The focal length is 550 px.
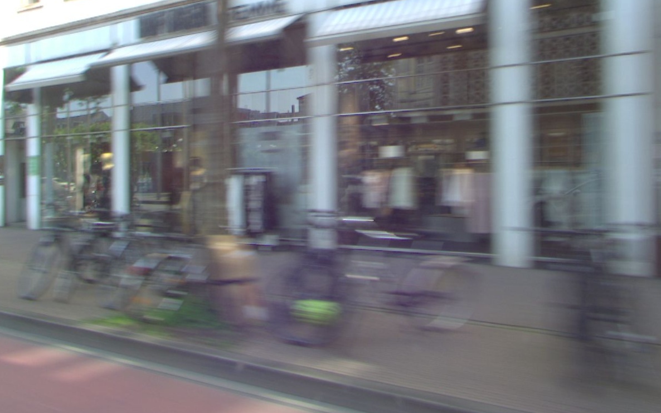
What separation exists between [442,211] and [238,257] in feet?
17.0

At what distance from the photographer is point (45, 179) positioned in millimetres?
14883

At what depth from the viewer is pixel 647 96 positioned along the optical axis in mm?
7809

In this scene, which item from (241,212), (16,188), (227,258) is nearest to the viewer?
(227,258)

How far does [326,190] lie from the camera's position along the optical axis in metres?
10.5

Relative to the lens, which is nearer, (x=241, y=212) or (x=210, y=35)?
(x=210, y=35)

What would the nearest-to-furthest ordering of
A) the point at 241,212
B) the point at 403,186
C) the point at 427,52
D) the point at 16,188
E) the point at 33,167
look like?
the point at 403,186 → the point at 241,212 → the point at 427,52 → the point at 33,167 → the point at 16,188

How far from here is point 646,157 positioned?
25.4 ft

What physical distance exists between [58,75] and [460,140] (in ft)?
40.5

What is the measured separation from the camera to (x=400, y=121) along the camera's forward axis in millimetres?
18198

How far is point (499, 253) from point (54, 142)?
1222 centimetres

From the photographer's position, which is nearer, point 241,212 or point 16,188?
point 241,212

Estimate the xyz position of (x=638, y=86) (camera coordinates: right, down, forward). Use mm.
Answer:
(4441, -1670, 7893)

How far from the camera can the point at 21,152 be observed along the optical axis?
15.9 meters

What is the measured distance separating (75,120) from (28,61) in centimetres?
193

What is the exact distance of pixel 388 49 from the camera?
1259 centimetres

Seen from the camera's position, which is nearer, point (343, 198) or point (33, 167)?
point (343, 198)

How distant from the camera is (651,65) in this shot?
790 centimetres

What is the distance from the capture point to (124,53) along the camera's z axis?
1202 cm

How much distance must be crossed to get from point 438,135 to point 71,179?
11847 mm

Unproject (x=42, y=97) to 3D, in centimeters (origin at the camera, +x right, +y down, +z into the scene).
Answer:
(-788, -287, 1465)

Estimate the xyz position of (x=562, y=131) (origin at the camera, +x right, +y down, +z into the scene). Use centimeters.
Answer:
(791, -248, 1870)

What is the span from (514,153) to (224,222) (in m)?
5.13
